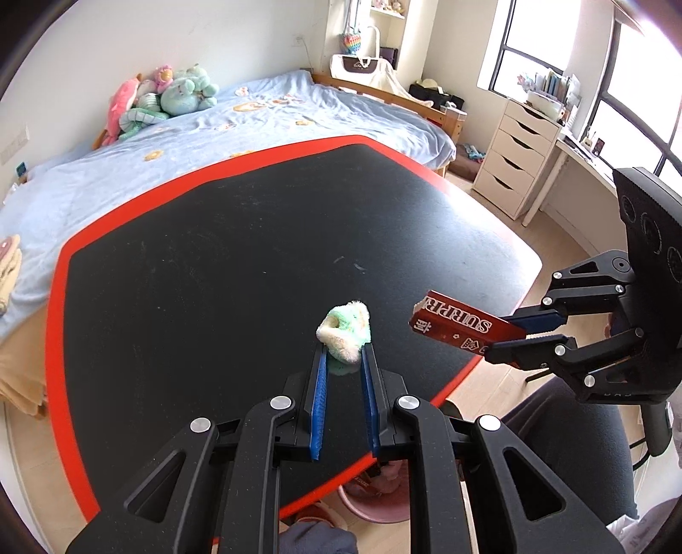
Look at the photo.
Which one is farther, camera-wise: the black table at pixel (239, 239) or the surface at (476, 141)?
Answer:
the surface at (476, 141)
Between the surface at (275, 275) and the blue-sheeted bed at pixel (264, 115), which is nearer the lens?
Answer:
the surface at (275, 275)
Is distance camera to the floor at pixel (559, 252) smaller than 200 cm? (yes/no)
Answer:
yes
